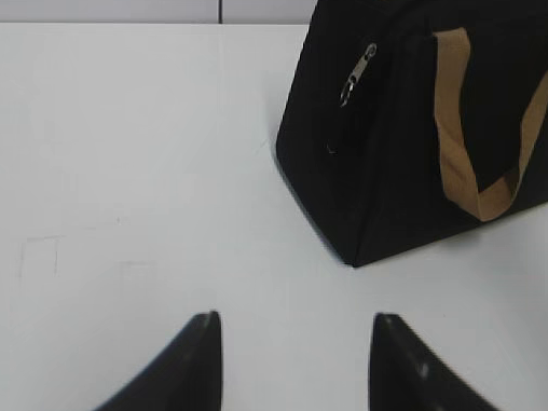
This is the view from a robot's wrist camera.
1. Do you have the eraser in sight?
no
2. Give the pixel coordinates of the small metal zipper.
column 358, row 74
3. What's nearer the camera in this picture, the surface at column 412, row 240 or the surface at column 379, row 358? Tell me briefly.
the surface at column 379, row 358
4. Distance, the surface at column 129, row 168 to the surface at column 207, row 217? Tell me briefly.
93 millimetres
